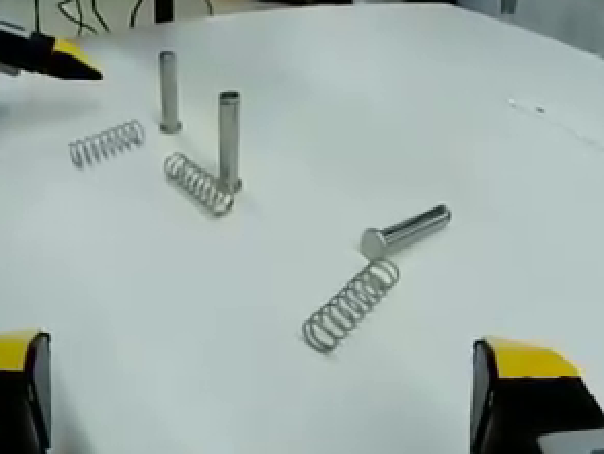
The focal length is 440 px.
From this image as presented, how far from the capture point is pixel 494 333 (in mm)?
183

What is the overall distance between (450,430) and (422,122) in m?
0.274

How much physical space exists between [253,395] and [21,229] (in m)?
0.153

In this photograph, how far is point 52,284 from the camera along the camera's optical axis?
0.580 feet

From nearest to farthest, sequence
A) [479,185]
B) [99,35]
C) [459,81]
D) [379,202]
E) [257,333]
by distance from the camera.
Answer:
[257,333] < [379,202] < [479,185] < [459,81] < [99,35]

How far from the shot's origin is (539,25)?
1014 millimetres

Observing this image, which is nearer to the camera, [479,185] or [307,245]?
[307,245]

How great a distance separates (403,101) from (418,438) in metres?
0.319

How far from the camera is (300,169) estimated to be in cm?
27.8

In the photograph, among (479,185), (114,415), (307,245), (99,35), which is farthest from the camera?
(99,35)

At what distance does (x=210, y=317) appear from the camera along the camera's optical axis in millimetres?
179

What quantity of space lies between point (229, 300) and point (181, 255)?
0.120 feet

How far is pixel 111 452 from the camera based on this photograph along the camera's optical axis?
124mm

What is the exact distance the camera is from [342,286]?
20.1cm

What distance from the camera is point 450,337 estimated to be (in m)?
0.181

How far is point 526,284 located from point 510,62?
1.644 feet

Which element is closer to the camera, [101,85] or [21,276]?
[21,276]

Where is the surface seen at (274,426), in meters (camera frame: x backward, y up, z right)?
(-0.143, -0.071, -0.008)

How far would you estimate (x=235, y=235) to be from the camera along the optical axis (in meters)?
0.221

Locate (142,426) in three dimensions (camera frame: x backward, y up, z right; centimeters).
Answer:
(-13.5, -7.2, -5.3)

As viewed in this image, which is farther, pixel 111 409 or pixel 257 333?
pixel 257 333

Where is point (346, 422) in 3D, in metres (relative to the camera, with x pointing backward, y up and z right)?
(-0.147, -0.071, 0.017)

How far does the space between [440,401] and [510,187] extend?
0.185 m
